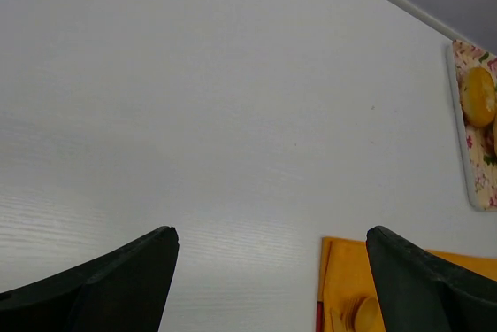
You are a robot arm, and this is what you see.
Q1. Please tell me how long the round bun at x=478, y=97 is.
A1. roughly 9.5 centimeters

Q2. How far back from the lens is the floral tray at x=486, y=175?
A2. roughly 58.4 centimeters

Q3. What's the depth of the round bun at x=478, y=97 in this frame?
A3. roughly 54.0 centimeters

